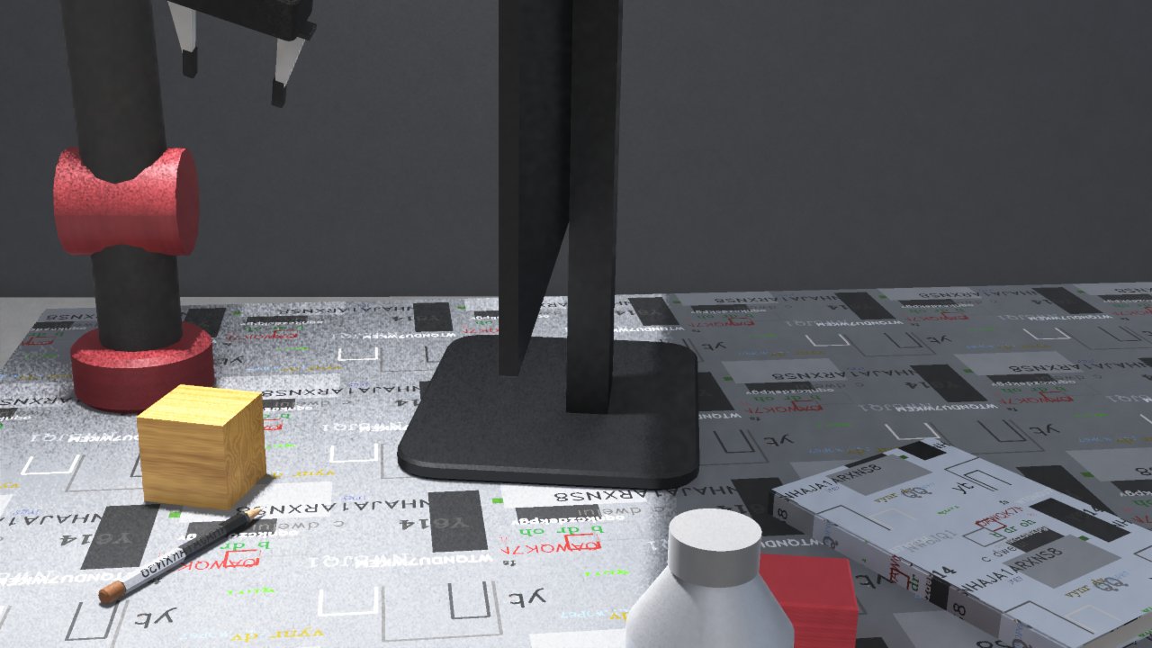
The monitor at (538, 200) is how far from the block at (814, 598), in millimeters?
Around 211mm
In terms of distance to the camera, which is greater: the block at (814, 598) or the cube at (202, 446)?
The cube
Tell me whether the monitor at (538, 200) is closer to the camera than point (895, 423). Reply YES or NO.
YES
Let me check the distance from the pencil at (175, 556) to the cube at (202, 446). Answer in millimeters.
Around 69mm
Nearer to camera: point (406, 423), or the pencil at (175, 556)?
The pencil at (175, 556)
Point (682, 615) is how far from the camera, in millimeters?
Around 437mm
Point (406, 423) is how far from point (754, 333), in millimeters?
Around 293mm
